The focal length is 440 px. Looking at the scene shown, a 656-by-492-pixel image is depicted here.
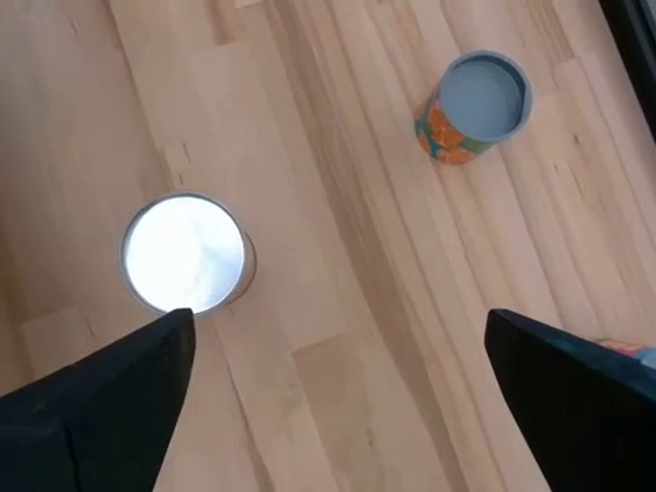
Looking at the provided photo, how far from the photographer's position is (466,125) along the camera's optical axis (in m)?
0.307

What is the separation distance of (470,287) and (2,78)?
39.9 cm

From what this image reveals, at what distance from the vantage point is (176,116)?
1.114ft

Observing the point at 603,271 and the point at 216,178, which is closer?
the point at 216,178

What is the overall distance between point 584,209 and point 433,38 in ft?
0.614

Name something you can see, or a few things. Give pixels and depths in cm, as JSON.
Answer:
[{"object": "bright-topped can", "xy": [185, 256], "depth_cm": 23.5}]

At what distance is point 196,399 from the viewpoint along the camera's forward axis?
32.2cm

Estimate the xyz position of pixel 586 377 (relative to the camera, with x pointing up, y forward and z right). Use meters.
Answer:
(-0.022, 0.076, 0.044)

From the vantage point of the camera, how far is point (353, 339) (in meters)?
0.340

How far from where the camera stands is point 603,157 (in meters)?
0.378

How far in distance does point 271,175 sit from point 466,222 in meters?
0.159

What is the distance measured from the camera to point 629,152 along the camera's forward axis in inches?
15.03

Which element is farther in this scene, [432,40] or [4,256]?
[432,40]

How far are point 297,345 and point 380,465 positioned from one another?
0.110 meters

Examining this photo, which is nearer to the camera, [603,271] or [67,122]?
[67,122]

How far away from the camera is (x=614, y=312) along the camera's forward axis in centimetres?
36.7

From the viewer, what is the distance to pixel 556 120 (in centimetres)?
37.6

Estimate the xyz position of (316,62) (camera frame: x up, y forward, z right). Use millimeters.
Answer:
(148, 357, -10)
